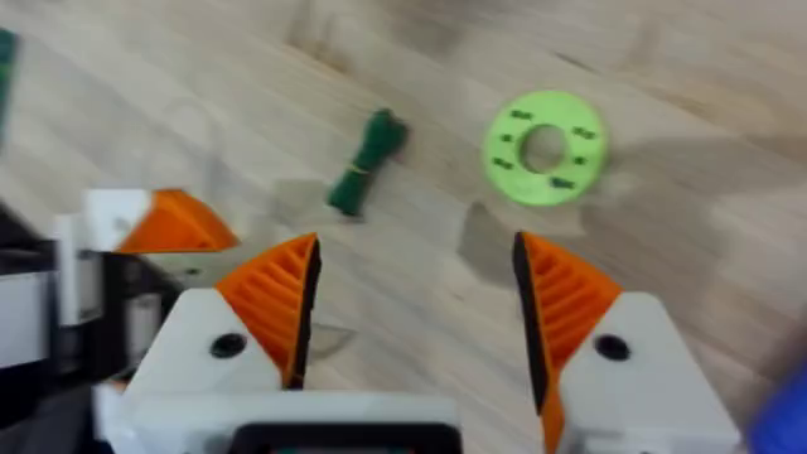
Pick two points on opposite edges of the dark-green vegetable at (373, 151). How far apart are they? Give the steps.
Physical size ≈ 9.4 cm
Endpoints: (338, 208), (395, 117)
Size in the image = √((395 − 338)² + (208 − 117)²) = 107 px
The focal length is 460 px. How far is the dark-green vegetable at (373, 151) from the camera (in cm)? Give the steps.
Distance from the camera = focal length × physical size / size in the image = 460 × 9.4 / 107 = 40.4 cm
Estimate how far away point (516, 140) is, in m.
0.355
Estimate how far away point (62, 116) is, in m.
0.565
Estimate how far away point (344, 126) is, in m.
0.428
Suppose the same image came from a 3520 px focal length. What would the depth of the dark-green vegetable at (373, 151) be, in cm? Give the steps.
Distance from the camera = focal length × physical size / size in the image = 3520 × 9.4 / 107 = 309.2 cm
